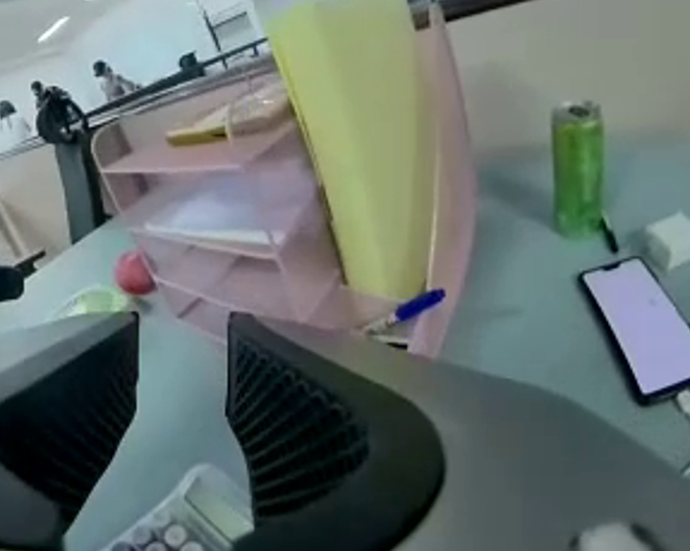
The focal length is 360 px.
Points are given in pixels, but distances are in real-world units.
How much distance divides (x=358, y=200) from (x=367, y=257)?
0.06m

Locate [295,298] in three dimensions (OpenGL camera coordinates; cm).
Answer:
(-4.0, -2.0, -32.4)

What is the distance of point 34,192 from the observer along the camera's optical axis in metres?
1.30

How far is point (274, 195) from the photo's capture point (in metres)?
0.28

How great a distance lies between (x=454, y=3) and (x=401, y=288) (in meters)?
0.48

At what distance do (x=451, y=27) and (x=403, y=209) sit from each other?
39.6cm

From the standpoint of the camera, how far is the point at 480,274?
466 millimetres

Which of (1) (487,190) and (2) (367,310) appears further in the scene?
(1) (487,190)

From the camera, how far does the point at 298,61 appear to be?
230mm

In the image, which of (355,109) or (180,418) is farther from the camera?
(180,418)

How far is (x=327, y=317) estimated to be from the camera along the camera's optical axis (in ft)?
1.16

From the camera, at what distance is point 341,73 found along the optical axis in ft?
0.78

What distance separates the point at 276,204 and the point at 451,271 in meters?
0.21

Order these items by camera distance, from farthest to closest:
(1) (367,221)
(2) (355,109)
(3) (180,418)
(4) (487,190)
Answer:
(4) (487,190) → (3) (180,418) → (1) (367,221) → (2) (355,109)

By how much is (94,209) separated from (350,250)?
777 mm

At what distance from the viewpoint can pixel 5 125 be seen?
282.1 cm

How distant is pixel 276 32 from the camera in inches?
8.61

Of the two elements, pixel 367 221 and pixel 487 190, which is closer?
pixel 367 221

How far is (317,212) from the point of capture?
0.32 metres

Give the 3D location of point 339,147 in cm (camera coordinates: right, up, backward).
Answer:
(-0.1, 9.4, -27.0)

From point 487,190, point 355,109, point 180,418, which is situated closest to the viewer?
point 355,109

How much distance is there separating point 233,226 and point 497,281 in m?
0.30

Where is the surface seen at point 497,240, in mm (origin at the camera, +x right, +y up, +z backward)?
(196, 36, -502)
